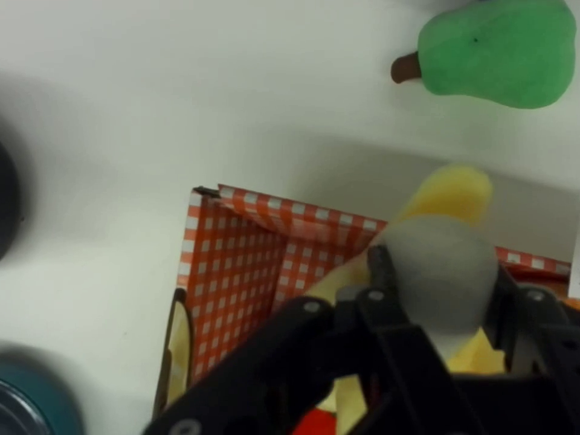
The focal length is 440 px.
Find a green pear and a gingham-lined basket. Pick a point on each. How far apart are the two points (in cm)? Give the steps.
Green pear: at (497, 57), depth ≈ 23.2 cm
Gingham-lined basket: at (229, 275), depth ≈ 22.9 cm
Difference across the image ≈ 18.0 cm
Depth difference = 23.2 - 22.9 = 0.3 cm
Total distance = sqrt(difference across the image^2 + depth difference^2) = sqrt(18.0^2 + 0.3^2) = 18.0 cm
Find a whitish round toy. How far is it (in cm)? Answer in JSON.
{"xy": [444, 257], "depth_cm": 15.6}
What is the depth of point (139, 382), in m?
0.31
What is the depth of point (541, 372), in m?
0.10
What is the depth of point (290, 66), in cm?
27.6
